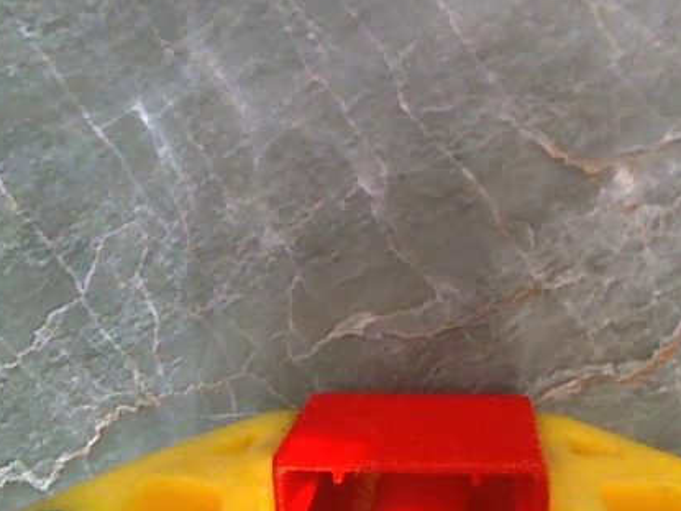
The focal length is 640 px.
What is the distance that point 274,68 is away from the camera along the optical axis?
0.301 ft

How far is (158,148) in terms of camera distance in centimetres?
9.8

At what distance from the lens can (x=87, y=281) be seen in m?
0.106

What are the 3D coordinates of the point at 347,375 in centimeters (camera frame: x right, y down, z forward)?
(0.1, 1.8, 9.9)

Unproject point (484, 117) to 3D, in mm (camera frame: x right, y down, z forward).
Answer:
(20, -19, 86)

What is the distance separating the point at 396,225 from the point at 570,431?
36 millimetres

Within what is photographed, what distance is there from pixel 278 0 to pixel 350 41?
12 millimetres

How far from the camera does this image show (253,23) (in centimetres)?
9.1

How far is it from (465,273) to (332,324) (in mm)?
21

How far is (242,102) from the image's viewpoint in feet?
0.308

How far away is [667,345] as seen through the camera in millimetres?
86

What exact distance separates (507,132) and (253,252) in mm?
41

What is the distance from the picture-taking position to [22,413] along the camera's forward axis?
114mm

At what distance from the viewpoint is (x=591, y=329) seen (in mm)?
89

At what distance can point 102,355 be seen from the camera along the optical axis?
0.108 metres

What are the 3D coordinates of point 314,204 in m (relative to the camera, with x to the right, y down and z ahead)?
(-0.004, -0.008, 0.094)

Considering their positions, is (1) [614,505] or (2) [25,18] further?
(2) [25,18]

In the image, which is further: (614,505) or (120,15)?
(120,15)

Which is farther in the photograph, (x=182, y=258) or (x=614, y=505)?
(x=182, y=258)

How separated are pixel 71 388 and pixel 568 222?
83 millimetres
